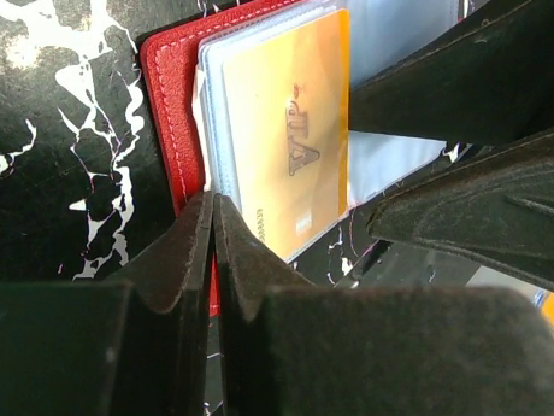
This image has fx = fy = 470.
measured depth of the tan-orange credit card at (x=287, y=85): 15.3 cm
fingertips to the red card holder at (x=169, y=52) along approach axis: 1.8 cm
lateral correction for the tan-orange credit card: right
the red card holder at (x=169, y=52) sideways distance from gripper: left: 1.1 cm
